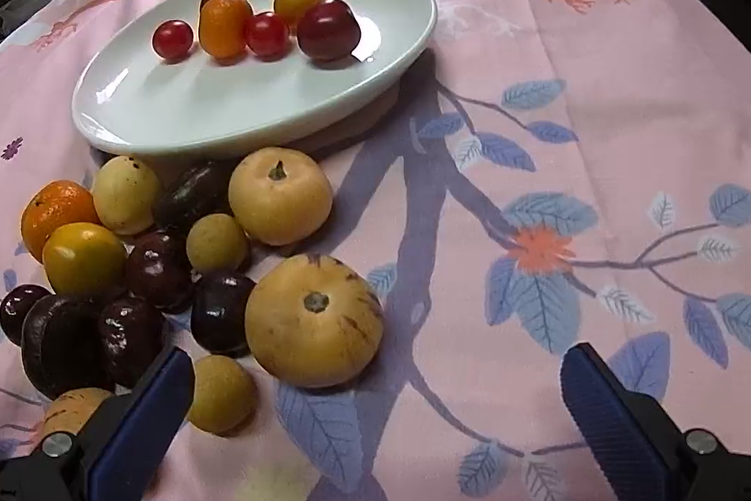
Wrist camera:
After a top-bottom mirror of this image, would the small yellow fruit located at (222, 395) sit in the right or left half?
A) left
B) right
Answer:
A)
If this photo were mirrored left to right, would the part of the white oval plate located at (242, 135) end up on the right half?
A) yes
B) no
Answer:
A)
